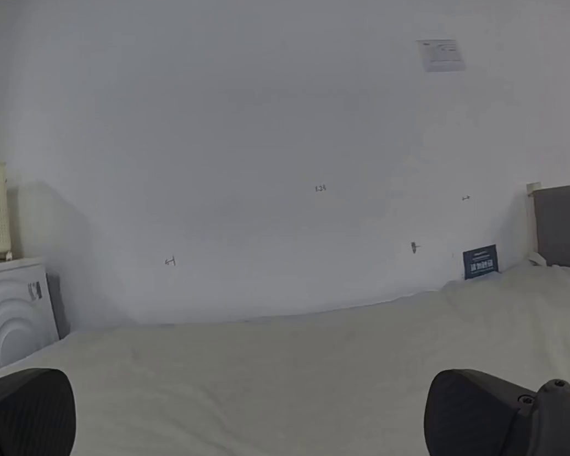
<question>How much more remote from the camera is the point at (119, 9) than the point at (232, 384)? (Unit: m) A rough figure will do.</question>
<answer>0.6 metres</answer>
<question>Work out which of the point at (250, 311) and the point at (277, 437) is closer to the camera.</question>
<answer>The point at (277, 437)</answer>
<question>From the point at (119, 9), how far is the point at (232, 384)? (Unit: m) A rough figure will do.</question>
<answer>1.8 metres</answer>
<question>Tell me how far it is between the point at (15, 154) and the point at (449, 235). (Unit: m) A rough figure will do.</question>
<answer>2.2 metres</answer>
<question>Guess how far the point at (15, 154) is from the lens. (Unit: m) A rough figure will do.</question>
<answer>1.3 metres</answer>
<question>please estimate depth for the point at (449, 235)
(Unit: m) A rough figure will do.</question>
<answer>1.2 metres</answer>
